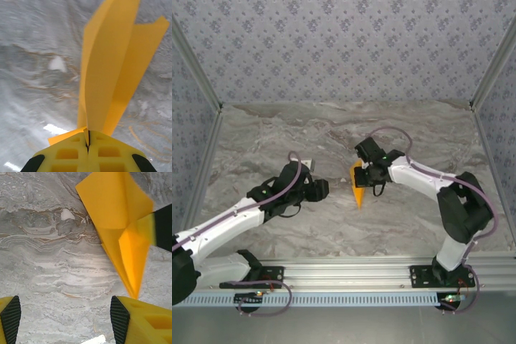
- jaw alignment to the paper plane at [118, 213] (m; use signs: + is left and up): [-0.08, 0.00]
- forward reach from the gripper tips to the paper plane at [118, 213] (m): 0.17
